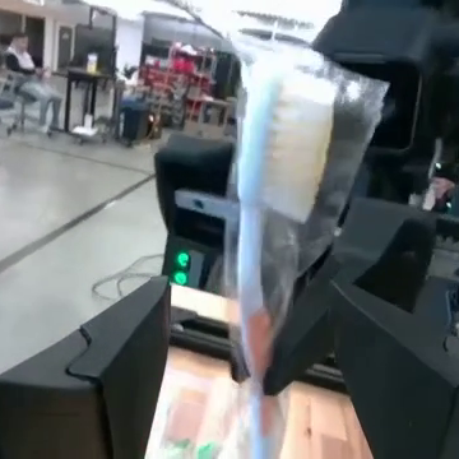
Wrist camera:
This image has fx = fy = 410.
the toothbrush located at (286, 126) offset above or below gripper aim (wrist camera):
4.7 cm up
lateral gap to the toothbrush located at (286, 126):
0.5 cm to the right
